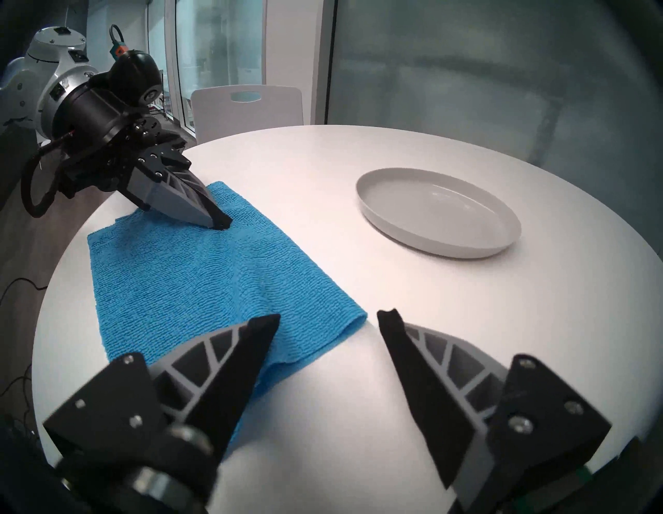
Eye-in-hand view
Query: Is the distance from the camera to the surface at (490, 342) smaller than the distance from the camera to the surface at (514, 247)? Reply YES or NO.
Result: YES.
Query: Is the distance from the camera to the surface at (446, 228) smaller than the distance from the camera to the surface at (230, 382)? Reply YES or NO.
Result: NO.
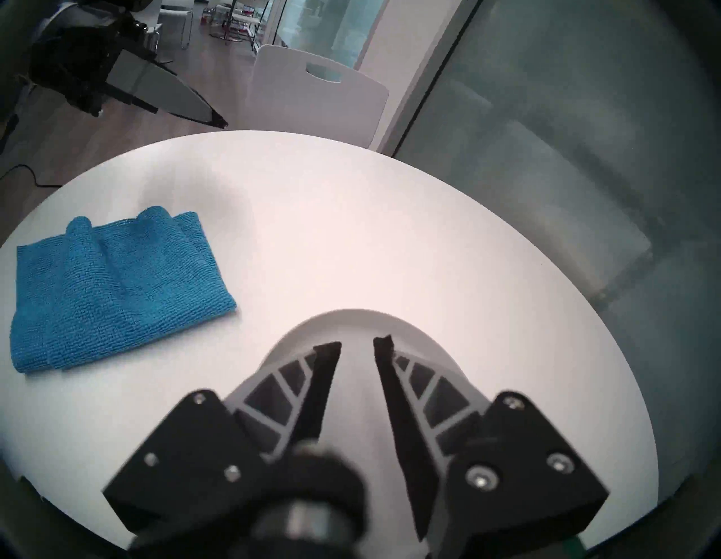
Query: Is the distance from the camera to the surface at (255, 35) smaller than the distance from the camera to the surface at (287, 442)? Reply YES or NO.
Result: NO.
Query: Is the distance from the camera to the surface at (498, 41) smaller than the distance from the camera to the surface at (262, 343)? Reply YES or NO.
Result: NO.
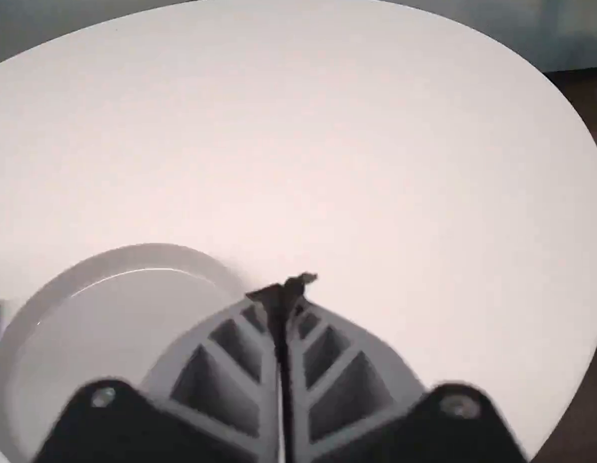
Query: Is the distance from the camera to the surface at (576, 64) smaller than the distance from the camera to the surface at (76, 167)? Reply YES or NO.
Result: NO.
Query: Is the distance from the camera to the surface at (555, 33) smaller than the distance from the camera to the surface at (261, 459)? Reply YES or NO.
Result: NO.
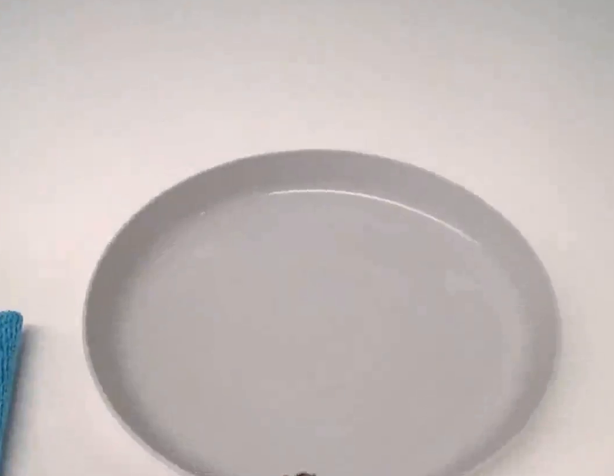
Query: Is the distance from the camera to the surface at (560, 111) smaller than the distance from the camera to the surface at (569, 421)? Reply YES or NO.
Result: NO.
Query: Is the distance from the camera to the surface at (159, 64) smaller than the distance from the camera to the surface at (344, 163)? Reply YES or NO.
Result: NO.
